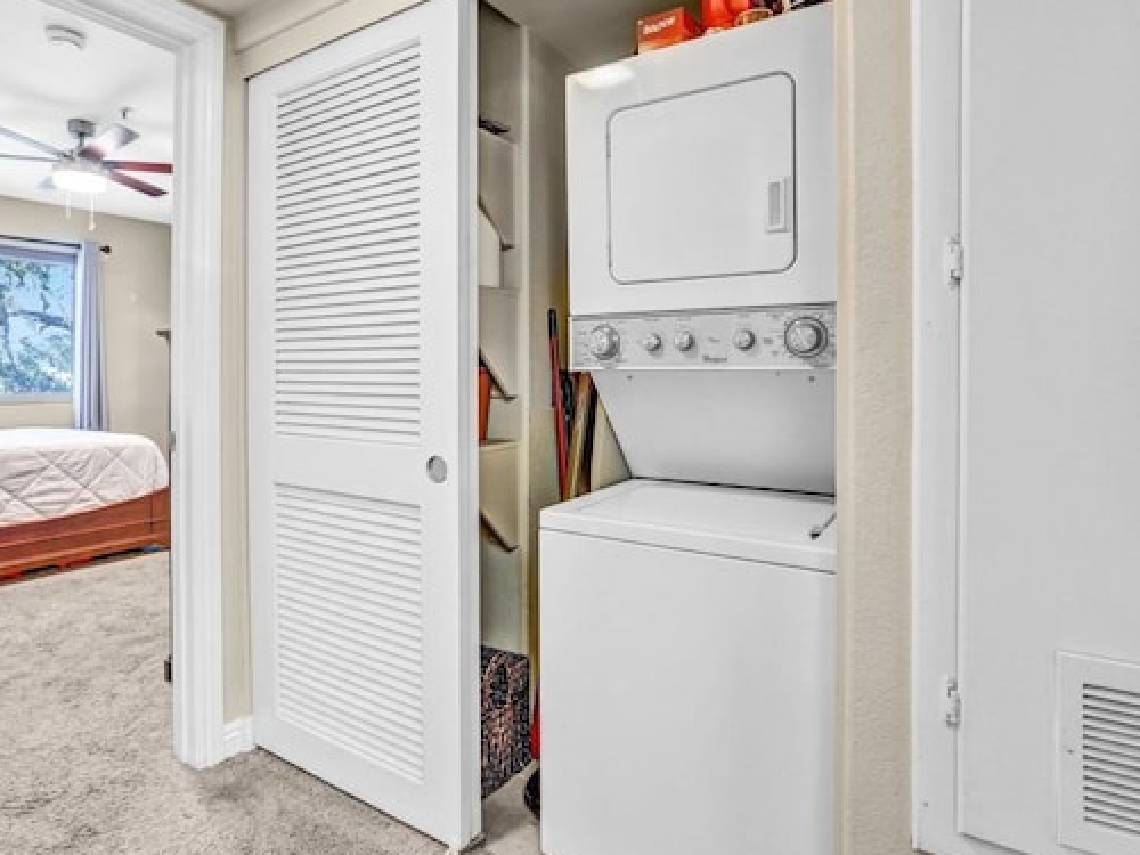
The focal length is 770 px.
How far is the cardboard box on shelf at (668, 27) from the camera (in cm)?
177.3
